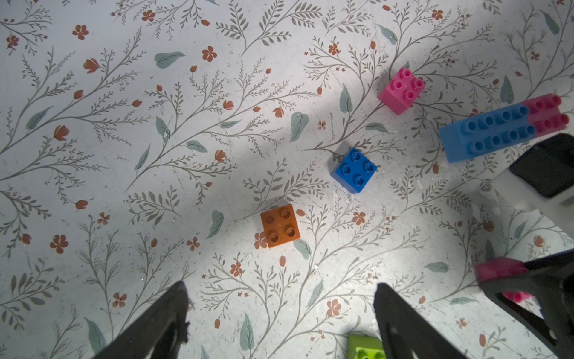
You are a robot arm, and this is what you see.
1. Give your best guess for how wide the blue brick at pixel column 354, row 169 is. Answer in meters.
0.03 meters
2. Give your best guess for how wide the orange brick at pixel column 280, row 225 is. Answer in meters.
0.03 meters
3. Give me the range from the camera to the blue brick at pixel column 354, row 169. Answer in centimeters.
20 centimeters
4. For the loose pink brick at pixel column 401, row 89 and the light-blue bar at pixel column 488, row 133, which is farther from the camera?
the loose pink brick
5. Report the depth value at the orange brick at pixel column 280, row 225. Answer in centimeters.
19 centimeters
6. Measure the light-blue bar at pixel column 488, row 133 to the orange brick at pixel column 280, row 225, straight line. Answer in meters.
0.19 meters
